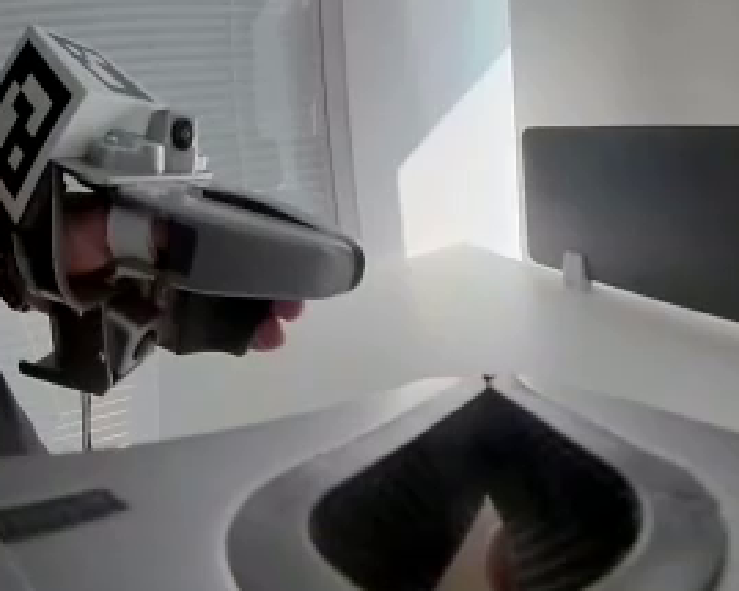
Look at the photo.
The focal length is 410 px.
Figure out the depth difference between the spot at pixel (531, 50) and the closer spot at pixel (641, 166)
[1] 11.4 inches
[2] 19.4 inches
[1] 11.4 inches
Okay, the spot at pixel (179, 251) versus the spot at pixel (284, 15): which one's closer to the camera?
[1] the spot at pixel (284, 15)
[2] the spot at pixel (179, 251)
[2] the spot at pixel (179, 251)
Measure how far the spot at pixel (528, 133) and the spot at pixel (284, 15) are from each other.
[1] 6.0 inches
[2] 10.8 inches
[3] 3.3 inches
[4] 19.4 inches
[4] 19.4 inches
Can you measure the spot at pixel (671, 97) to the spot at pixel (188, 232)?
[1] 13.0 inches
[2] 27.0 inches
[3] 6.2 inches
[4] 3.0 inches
[2] 27.0 inches
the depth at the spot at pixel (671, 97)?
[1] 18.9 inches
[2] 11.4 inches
[1] 18.9 inches
